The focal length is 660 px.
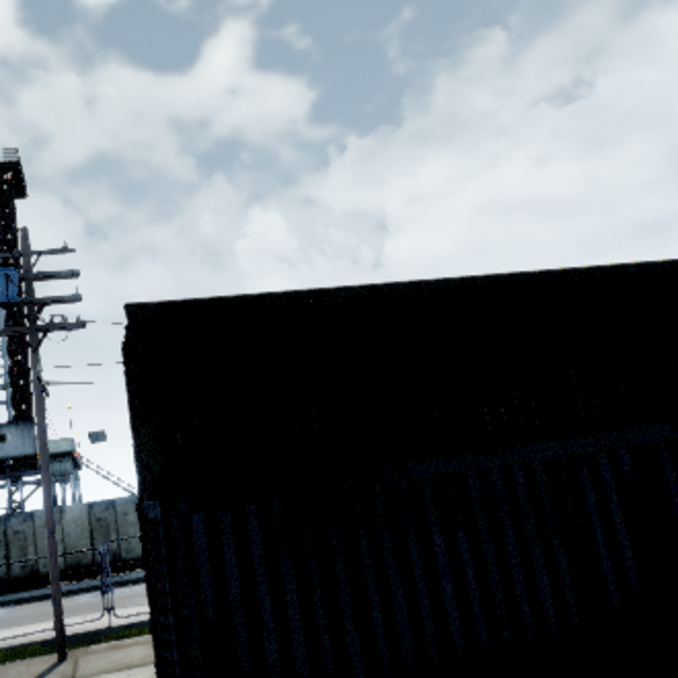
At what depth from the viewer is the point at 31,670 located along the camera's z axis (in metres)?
12.4

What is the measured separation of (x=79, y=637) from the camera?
15820 millimetres

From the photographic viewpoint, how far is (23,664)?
42.7 ft

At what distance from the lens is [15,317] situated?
37.9m

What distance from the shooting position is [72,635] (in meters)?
15.8

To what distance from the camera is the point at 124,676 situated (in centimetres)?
1121
